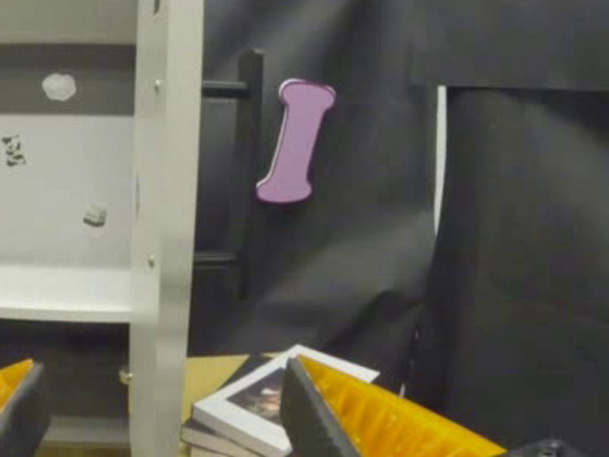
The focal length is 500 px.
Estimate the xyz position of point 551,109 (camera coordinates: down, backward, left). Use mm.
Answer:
(-220, -803, -469)

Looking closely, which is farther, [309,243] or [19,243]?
[309,243]

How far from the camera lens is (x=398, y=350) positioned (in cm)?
126.7

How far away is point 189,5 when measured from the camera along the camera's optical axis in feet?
0.610

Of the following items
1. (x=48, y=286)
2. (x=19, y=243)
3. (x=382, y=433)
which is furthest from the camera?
(x=19, y=243)

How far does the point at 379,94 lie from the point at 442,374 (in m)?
0.742

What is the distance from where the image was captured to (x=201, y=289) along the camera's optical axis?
3.517ft

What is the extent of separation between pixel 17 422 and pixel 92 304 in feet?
1.408

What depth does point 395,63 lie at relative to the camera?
3.509 feet

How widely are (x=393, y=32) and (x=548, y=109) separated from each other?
17.04 inches

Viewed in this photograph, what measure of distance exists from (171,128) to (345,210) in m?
0.946

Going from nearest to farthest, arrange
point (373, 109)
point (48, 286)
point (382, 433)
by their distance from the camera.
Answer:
point (382, 433) → point (48, 286) → point (373, 109)

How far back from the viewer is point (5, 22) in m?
0.563

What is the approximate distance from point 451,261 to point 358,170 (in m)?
0.316

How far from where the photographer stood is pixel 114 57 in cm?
64.1

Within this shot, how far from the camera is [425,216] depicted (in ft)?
3.912

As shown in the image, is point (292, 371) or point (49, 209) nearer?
point (292, 371)

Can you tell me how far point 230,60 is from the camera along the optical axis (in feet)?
3.138

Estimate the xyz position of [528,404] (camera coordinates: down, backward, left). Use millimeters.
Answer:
(397, -863, -475)

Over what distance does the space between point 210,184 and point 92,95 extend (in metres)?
0.391

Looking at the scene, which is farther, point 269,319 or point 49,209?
point 269,319

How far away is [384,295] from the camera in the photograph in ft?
3.936

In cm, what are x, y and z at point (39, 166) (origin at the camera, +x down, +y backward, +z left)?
(-10.1, -64.7, 38.8)
